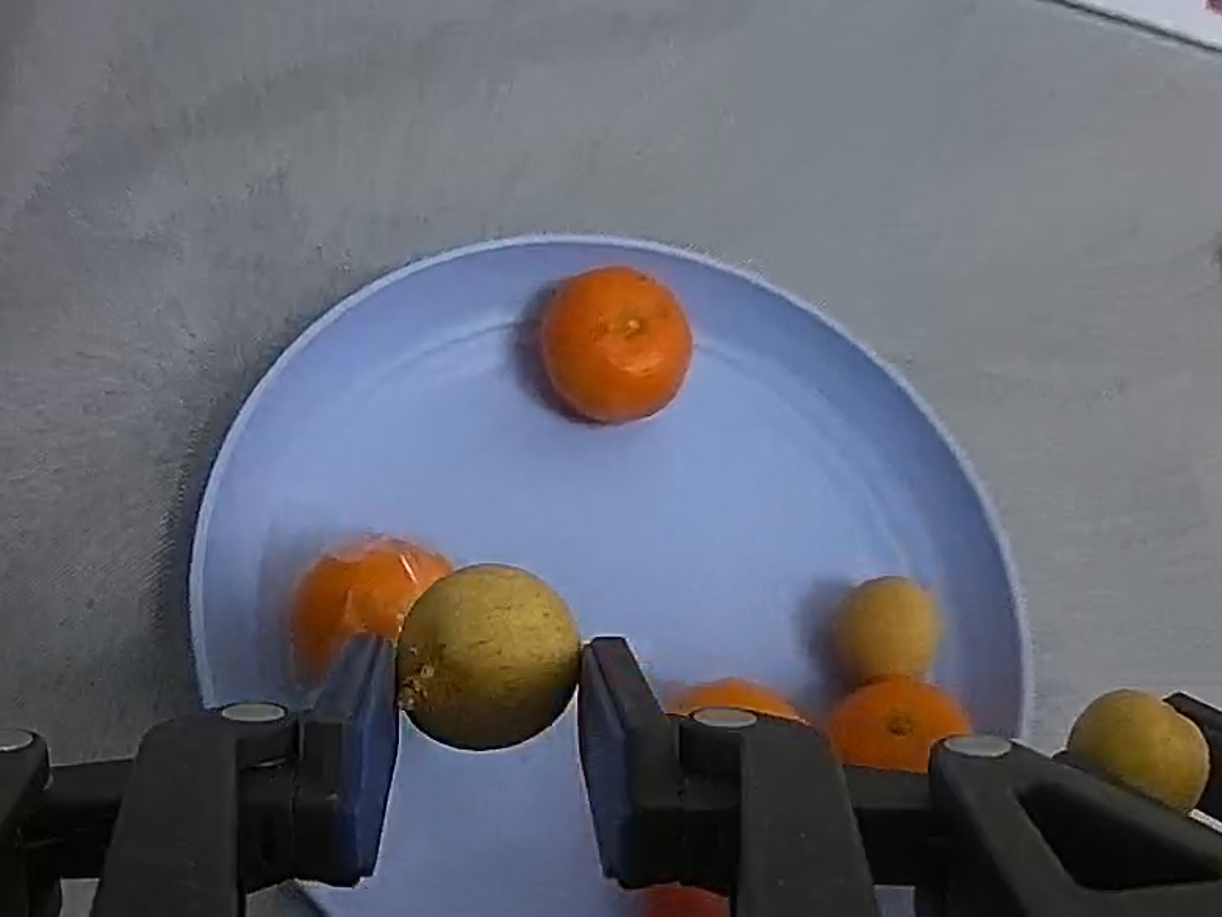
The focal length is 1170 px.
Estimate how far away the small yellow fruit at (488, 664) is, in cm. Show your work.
Actual span ~ 2.3 cm
Opposite edges: (488, 565), (488, 748)
Span in pixels = 748 - 565 = 183 px
Distance = focal length * actual span / span in pixels = 1170 * 2.3 / 183 = 14.7 cm
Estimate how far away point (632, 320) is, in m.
0.282
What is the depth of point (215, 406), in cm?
28.1
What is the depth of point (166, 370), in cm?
28.3
